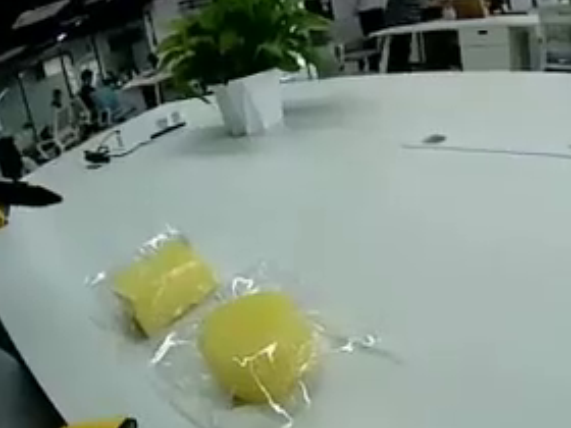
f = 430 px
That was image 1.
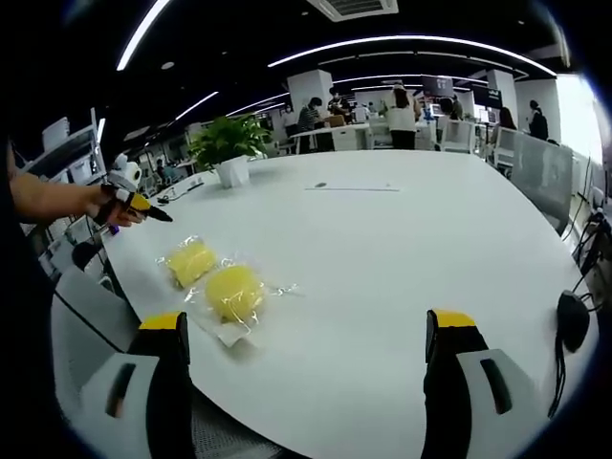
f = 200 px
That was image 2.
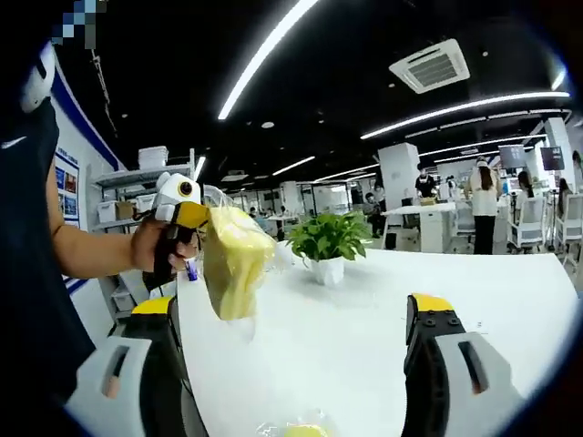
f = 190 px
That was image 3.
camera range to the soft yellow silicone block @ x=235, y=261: 12.5 cm
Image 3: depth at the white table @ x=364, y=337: 41.0 cm
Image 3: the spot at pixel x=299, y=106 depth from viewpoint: 287.0 cm
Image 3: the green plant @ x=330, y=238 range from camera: 75.7 cm
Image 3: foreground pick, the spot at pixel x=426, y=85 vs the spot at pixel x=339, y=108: The spot at pixel x=426, y=85
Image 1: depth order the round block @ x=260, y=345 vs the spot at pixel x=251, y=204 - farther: The spot at pixel x=251, y=204
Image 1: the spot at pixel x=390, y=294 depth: 33.5 cm
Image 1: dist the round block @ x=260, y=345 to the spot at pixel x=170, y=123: 123.8 cm
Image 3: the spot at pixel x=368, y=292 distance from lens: 64.9 cm
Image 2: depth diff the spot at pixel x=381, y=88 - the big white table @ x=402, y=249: 491.2 cm
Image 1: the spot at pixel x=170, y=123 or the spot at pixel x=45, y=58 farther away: The spot at pixel x=45, y=58
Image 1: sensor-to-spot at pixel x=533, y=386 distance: 21.1 cm
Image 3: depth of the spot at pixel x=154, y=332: 5.9 cm
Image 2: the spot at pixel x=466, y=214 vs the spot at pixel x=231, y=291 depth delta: 10.2 cm
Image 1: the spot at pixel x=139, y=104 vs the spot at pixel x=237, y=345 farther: The spot at pixel x=139, y=104
